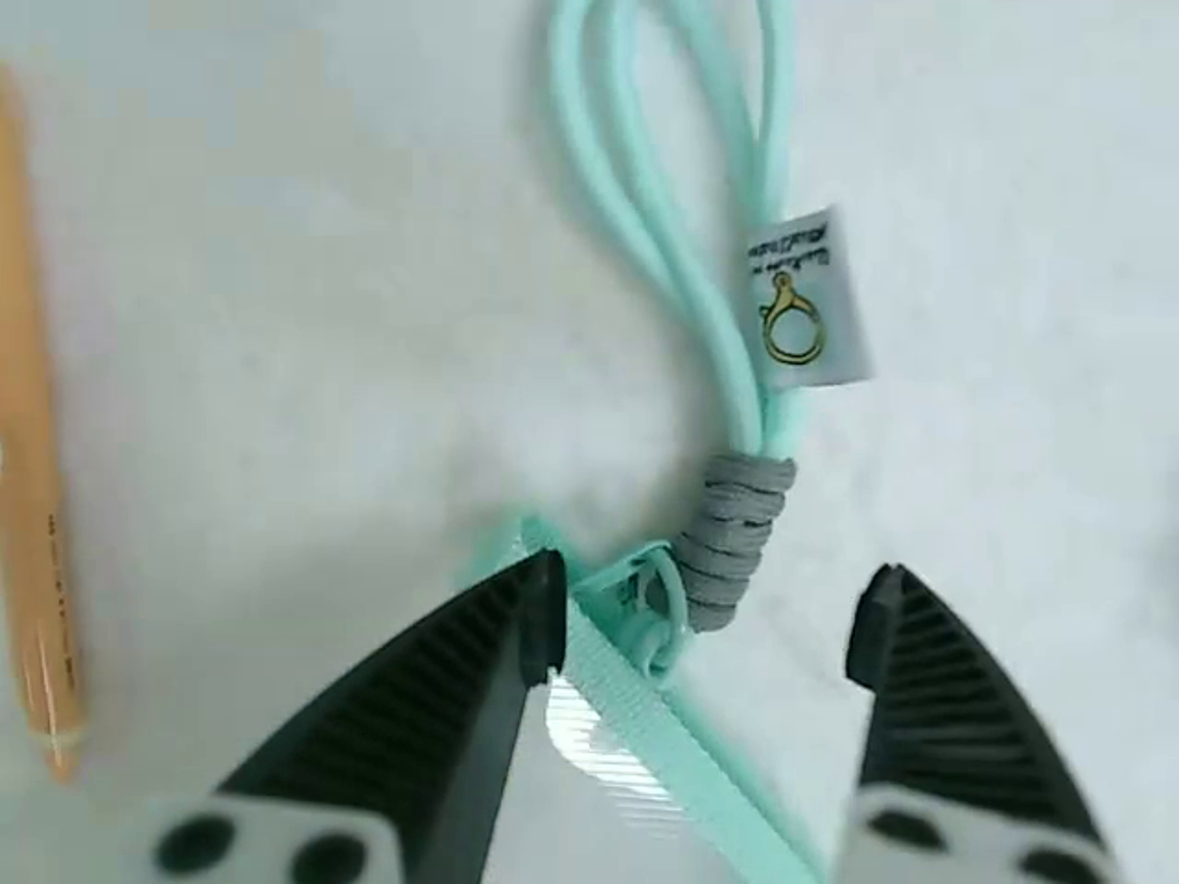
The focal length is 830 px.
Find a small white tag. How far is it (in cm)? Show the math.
Location: (807, 317)
Opposite edges: (785, 223), (819, 383)
Apparent size = √((819 - 785)² + (383 - 223)²) = 164 px
Physical size ≈ 3.0 cm
Distance from the camera = focal length · physical size / apparent size = 830 · 3.0 / 164 = 15.2 cm
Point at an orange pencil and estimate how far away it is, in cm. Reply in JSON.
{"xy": [39, 630], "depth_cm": 17.7}
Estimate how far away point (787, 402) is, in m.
0.164
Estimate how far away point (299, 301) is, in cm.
16.7
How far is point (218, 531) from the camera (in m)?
0.177
